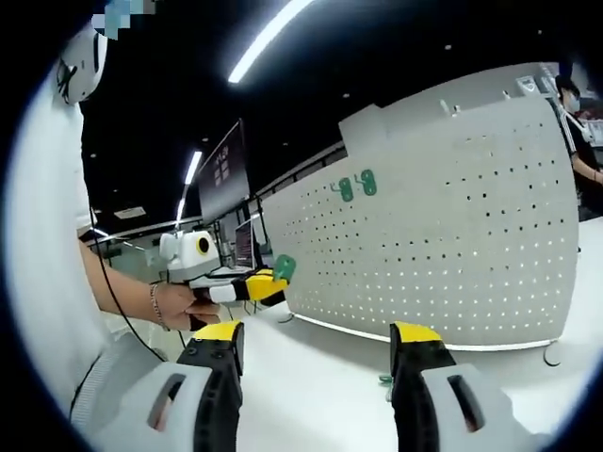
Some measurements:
Input: The monitor near (224,171) and point (204,166): which of them is farther from the lens? Reply in plain English.
Output: Looks like point (204,166).
Input: what is distance of point (347,317) to the camera
Reply in plain English.
Output: 421 millimeters from the camera.
Input: I need to know: is point (359,240) over 200 millimeters from the camera? True or false?
Output: true
Input: Compare the depth of point (323,158) and point (182,154). Which is farther? Reply in plain English.
Output: Point (323,158) is further.
Input: I want to know how far point (287,169) is from the camera. Reply in plain English.
Output: 4574 millimeters.
Input: Guess how far point (199,275) is from the lens. Reply in plain English.
Output: Somewhere near 242 millimeters.
